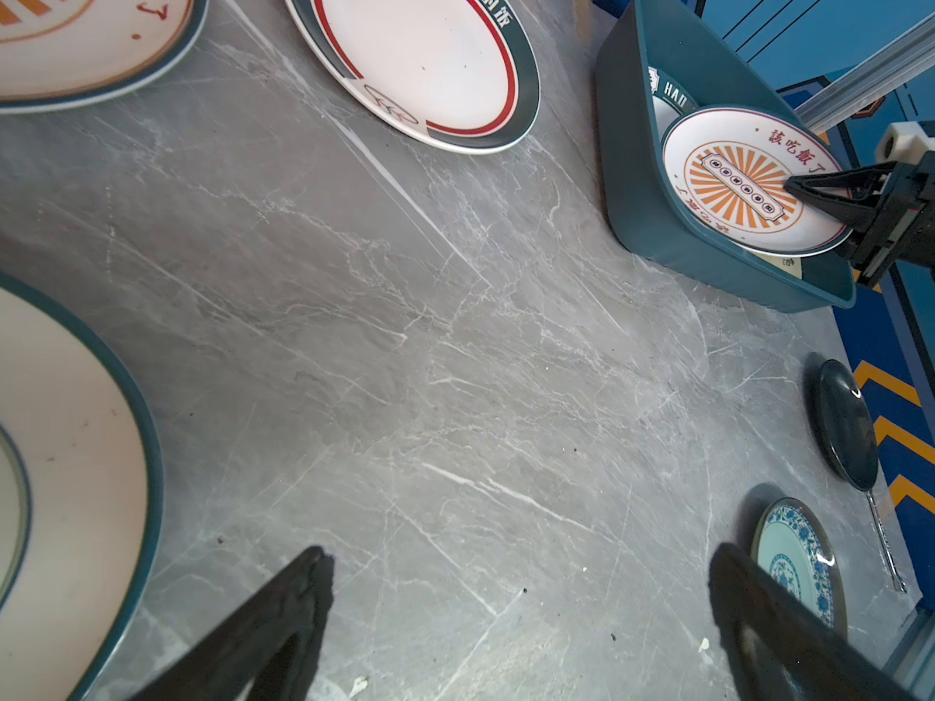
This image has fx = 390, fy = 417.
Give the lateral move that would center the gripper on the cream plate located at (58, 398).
6.3 in left
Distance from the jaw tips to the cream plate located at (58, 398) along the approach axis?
approx. 2.2 in
